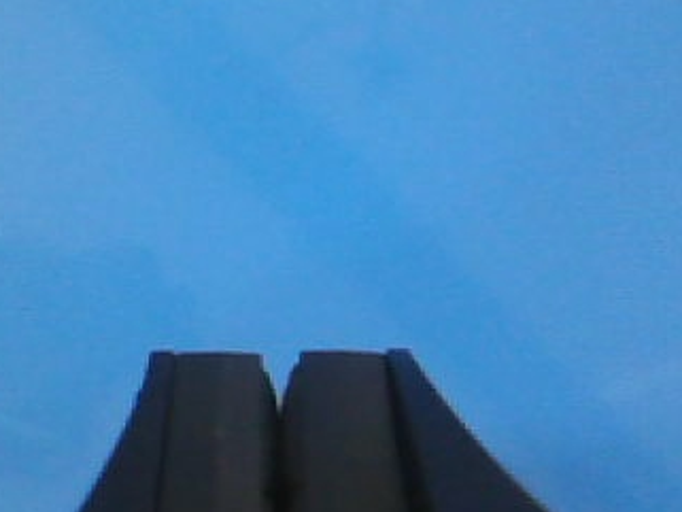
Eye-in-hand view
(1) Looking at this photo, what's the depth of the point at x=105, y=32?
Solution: around 8.0 in
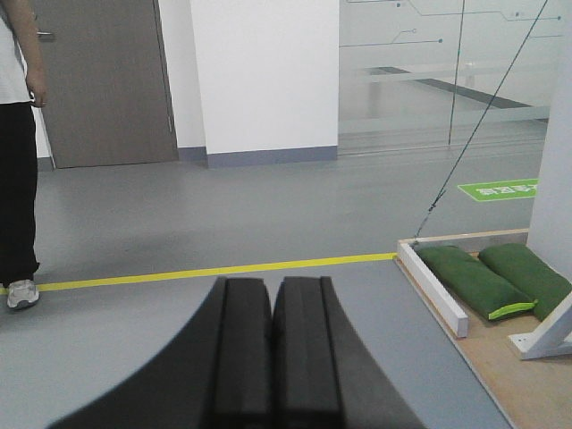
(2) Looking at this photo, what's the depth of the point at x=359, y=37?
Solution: around 120.4 in
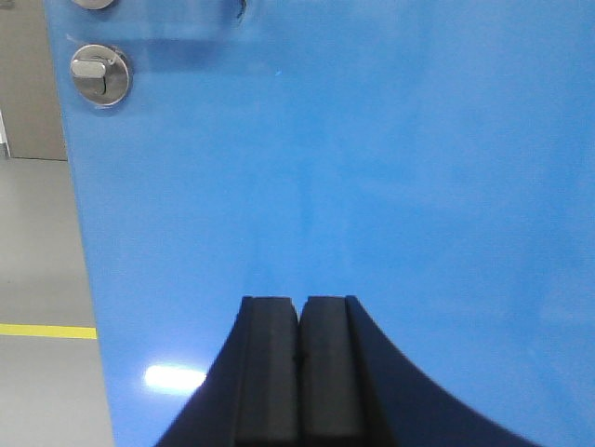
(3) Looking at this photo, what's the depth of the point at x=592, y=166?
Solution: around 17.0 in
